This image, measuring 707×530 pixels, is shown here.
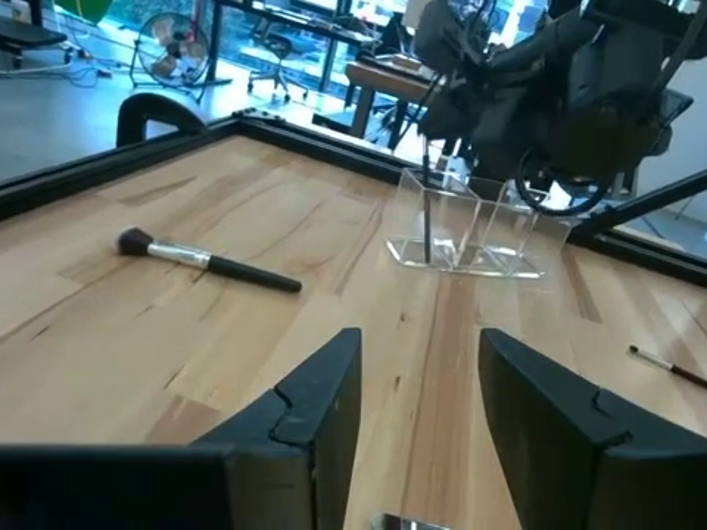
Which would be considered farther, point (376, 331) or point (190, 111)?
point (190, 111)

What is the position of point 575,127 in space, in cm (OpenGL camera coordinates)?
(13.6, 8.5, -28.5)

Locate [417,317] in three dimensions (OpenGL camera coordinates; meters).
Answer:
(0.053, -0.043, -0.389)

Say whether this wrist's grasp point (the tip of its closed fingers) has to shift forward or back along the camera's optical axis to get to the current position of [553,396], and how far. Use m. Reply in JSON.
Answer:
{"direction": "back", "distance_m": 0.038}

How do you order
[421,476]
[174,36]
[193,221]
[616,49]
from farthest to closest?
[174,36] → [193,221] → [616,49] → [421,476]

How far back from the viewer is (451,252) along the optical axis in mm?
497

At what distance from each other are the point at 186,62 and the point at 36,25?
104.2 centimetres

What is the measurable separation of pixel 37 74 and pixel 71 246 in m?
3.95

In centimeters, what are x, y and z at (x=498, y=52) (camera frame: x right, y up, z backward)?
(11.5, 16.8, -37.0)

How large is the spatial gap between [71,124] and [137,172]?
2.83m

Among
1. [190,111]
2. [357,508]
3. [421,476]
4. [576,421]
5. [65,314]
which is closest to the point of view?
[576,421]

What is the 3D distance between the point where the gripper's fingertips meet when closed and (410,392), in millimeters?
210

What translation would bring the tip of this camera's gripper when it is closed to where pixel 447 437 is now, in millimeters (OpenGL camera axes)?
(40, -83, -172)

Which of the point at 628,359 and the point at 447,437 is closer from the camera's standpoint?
the point at 447,437

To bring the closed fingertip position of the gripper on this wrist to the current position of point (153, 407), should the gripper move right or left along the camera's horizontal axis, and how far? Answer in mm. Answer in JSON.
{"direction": "left", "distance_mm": 120}

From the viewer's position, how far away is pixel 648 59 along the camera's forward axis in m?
0.27

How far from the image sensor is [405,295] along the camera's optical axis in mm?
415

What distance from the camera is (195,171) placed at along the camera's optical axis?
537 millimetres

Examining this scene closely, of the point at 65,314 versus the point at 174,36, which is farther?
the point at 174,36

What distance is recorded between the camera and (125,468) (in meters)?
0.04

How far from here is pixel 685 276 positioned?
62.6 cm

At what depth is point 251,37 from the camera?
13.157 feet

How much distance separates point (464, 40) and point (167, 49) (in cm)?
417.5

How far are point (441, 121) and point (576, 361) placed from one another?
0.24 meters

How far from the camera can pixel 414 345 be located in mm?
355

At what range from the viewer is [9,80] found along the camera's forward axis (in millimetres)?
3224

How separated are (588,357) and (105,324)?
368 millimetres
